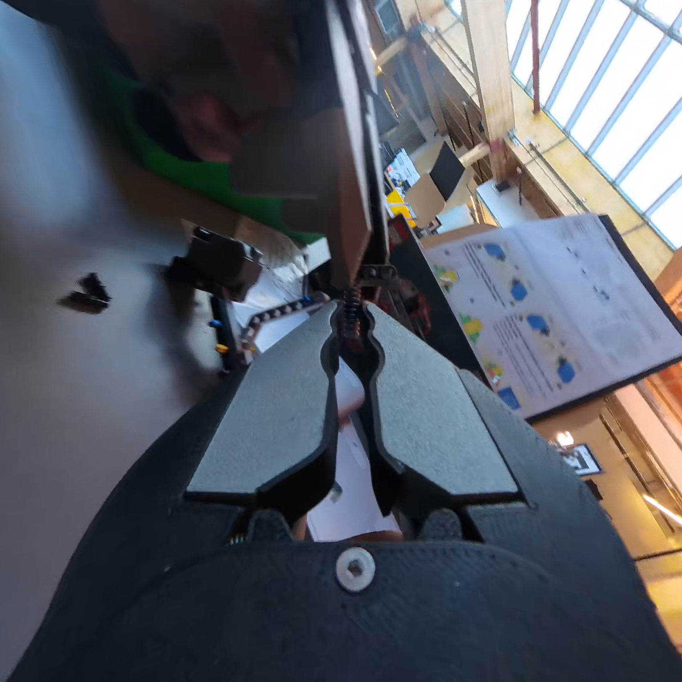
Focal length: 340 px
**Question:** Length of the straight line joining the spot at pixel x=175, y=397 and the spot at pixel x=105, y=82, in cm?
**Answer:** It's about 26.0 centimeters.

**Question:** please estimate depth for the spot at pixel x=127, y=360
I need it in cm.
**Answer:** About 18.0 centimeters.

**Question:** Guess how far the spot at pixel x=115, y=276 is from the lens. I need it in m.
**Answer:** Estimated at 0.198 meters.

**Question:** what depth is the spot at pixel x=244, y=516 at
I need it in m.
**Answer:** Depth: 0.062 meters.

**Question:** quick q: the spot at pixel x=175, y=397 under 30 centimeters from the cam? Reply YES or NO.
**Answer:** YES

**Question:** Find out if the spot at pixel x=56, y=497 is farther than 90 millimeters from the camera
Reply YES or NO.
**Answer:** YES

